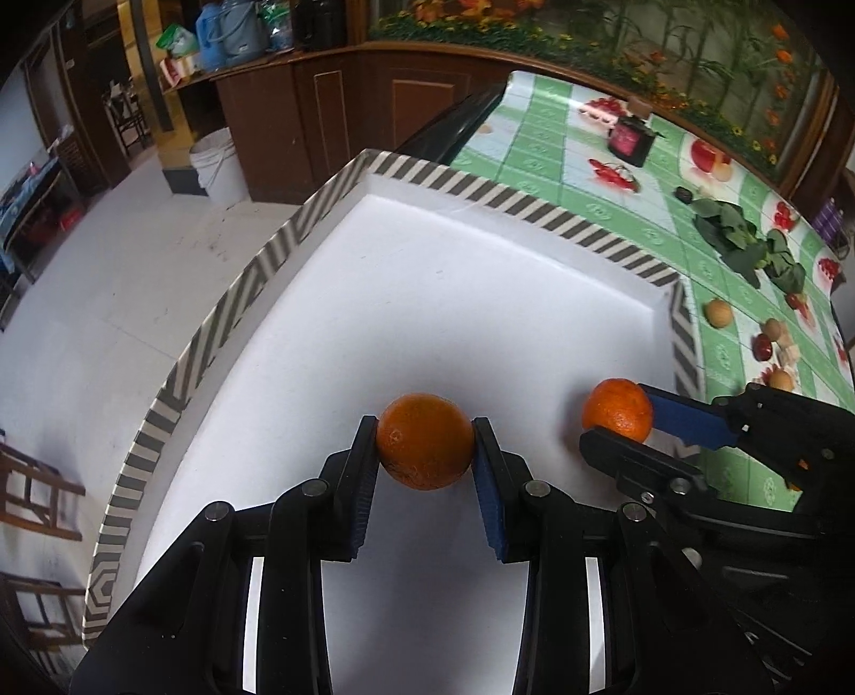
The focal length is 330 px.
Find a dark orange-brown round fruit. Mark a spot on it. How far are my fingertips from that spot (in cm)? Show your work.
Where the fingertips would meet: at (423, 435), depth ≈ 13.1 cm
Dark orange-brown round fruit: at (426, 438), depth ≈ 10.2 cm
Forward = object depth - fingertip depth = 10.2 - 13.1 = -2.9 cm
Right of the fingertips ≈ 0.1 cm
Down from the fingertips ≈ -0.7 cm
Total distance = sqrt(forward^2 + right^2 + down^2) = sqrt((-2.9)^2 + 0.1^2 + (-0.7)^2) = 3.0 cm
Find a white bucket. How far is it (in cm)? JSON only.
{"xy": [215, 162], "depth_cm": 117.1}
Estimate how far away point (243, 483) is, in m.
0.120
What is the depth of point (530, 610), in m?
0.048
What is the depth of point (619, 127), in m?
0.294
